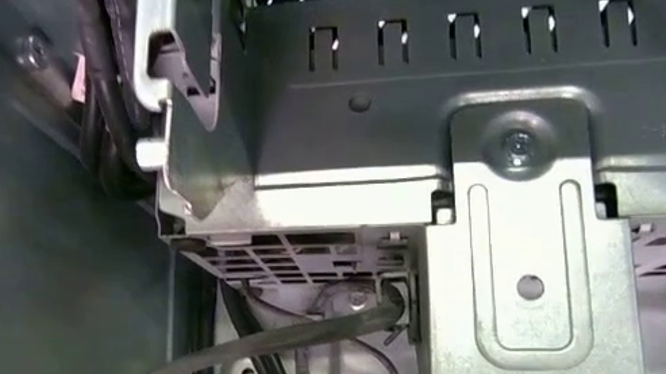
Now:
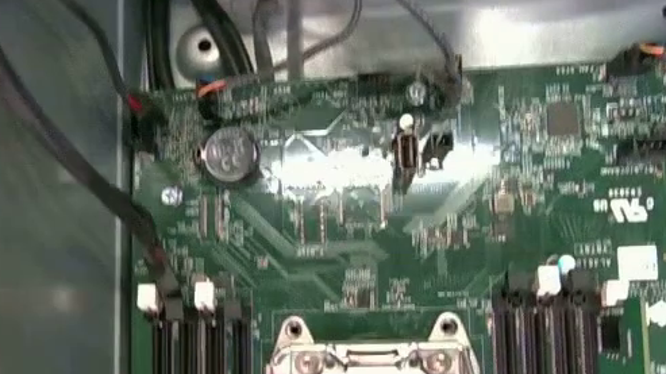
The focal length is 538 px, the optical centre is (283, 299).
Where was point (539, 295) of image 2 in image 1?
out of view
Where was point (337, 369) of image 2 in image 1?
out of view
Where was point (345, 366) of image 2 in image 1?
out of view
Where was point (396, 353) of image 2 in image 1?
out of view
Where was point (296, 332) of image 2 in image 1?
out of view
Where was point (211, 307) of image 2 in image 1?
out of view
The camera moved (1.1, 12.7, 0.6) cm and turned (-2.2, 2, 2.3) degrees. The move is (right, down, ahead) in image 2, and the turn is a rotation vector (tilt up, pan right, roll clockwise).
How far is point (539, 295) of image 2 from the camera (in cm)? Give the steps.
Match in image 1: out of view, so can't triangulate
Depth by eye ≈ 18.5 cm
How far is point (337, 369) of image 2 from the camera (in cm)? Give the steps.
Match in image 1: out of view, so can't triangulate
Depth by eye ≈ 19.0 cm
